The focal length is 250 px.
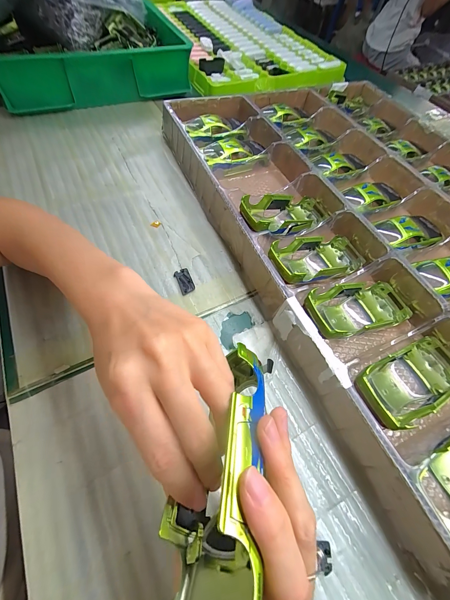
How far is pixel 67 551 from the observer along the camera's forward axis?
181 mm

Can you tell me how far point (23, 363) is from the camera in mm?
242

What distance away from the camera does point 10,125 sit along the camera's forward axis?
422mm

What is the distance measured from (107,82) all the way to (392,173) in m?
0.531

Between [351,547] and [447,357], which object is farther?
[447,357]

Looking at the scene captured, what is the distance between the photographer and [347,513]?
203 millimetres

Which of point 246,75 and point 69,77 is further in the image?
point 246,75

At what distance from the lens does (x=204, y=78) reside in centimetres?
56.1

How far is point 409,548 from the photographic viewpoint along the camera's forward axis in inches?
7.33

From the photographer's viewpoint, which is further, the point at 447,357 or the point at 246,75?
the point at 246,75

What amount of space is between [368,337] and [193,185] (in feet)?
1.034

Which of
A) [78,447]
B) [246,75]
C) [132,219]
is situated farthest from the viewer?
[246,75]

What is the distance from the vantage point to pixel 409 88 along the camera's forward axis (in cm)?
122.2

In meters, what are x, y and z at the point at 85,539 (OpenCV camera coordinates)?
(-0.103, 0.175, 0.185)

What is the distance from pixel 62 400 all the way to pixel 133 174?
33.0cm

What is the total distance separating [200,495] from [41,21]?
797 mm

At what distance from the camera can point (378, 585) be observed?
0.184m

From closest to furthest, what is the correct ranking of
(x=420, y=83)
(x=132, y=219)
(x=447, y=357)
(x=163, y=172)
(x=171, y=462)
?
(x=171, y=462) → (x=447, y=357) → (x=132, y=219) → (x=163, y=172) → (x=420, y=83)

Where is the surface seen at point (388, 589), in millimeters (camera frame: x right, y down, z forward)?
(118, 209, 184)

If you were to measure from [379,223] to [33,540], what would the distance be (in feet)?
1.564

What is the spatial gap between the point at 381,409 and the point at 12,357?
0.338 metres

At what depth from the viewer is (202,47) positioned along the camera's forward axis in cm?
61.4

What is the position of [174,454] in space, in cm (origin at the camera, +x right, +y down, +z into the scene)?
(-2.3, 6.9, 11.3)
